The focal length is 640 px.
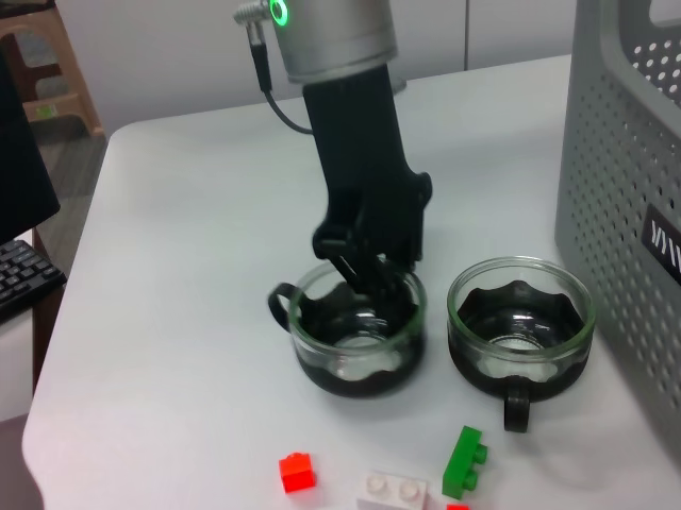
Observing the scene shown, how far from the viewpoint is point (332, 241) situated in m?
0.338

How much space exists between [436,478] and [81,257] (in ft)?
1.041

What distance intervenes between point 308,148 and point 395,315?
0.842 ft

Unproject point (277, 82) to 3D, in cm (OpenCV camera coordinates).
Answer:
(-7.3, -18.6, 68.1)

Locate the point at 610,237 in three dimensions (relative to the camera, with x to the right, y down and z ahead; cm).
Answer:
(13.4, -1.1, 33.1)

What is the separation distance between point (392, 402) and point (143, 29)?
0.469 meters

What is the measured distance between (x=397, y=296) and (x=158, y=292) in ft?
0.594

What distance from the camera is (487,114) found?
1.925 ft

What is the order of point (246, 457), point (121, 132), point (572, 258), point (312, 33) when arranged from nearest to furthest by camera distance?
1. point (312, 33)
2. point (246, 457)
3. point (572, 258)
4. point (121, 132)

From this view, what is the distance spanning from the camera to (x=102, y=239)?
19.78 inches

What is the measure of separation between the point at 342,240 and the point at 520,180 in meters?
0.222

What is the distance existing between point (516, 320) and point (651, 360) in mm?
82

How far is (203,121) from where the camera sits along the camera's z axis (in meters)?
0.637

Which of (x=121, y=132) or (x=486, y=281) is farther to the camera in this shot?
(x=121, y=132)

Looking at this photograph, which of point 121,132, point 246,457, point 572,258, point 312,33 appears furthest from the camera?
point 121,132

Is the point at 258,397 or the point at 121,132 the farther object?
the point at 121,132

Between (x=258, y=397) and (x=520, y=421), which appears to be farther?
(x=258, y=397)

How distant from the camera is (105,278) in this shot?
0.465 m

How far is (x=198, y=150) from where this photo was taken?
0.595 metres

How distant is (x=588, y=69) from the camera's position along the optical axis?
0.327 metres

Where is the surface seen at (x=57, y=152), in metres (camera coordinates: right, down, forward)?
(-0.947, -0.350, 2.136)

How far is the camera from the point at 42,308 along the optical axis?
2.484 ft

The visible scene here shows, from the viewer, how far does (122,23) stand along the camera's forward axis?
63.0 centimetres
